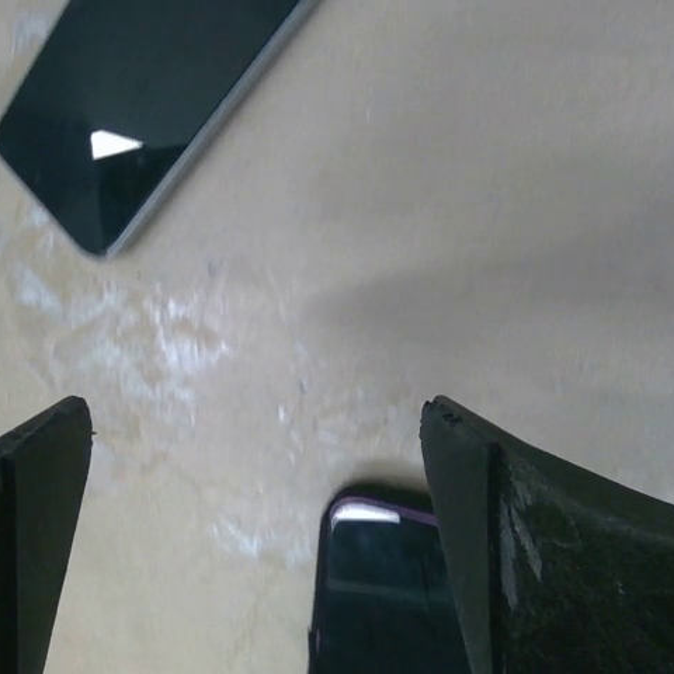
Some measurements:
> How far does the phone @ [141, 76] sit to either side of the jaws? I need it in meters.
0.039 m to the left
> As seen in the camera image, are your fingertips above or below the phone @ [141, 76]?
below
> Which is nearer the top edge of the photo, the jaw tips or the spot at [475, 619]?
the jaw tips
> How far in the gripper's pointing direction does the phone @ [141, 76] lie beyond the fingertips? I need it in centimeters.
approx. 11.7 cm
